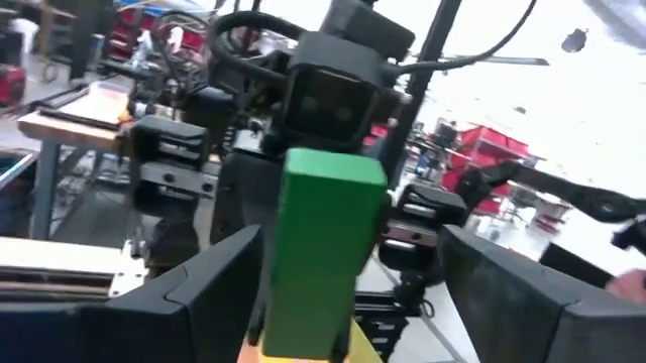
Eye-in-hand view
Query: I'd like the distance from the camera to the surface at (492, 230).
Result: approx. 182.8 in
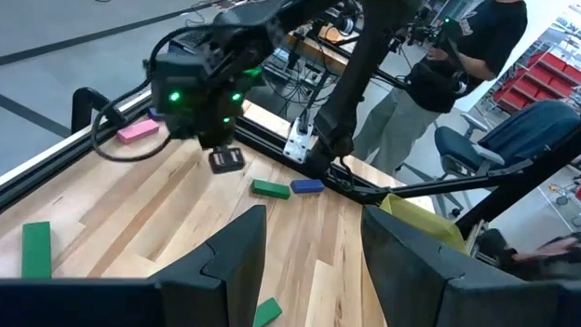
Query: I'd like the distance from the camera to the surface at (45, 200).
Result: approx. 15.3 in
